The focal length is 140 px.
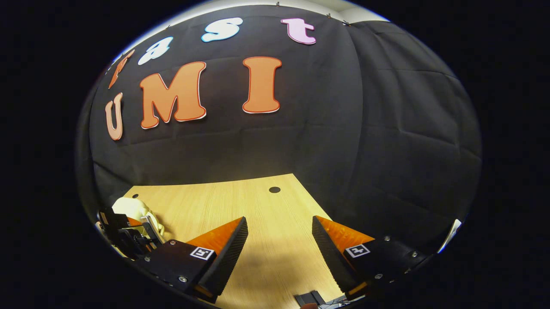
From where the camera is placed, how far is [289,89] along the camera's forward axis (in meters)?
0.57

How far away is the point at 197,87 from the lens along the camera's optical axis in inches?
17.64

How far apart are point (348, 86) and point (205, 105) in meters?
0.69

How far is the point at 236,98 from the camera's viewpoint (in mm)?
530

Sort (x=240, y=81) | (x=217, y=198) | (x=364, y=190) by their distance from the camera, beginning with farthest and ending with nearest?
(x=364, y=190) > (x=217, y=198) > (x=240, y=81)

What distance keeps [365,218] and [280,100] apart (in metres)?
0.90

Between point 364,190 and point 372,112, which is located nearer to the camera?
point 372,112

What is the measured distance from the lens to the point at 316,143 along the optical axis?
0.73 m

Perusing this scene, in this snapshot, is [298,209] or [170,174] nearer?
[298,209]

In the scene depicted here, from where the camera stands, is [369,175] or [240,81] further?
[369,175]

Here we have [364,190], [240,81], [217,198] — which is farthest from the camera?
[364,190]

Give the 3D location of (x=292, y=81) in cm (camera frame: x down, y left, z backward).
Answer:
(-40.8, -7.9, -55.3)

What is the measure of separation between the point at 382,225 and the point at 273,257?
684 mm

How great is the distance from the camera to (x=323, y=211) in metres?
0.48

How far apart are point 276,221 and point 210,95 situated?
0.63 meters

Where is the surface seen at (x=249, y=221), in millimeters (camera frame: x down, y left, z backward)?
(254, 92, -443)

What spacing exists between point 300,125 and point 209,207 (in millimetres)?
605

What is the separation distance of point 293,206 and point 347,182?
1.442 ft

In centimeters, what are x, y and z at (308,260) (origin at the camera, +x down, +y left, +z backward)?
(32.2, -9.2, -27.6)

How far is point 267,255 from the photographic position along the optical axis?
300mm

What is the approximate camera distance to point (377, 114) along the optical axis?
50.4 centimetres

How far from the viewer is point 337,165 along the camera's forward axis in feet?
2.46

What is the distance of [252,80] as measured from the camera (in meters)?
0.51
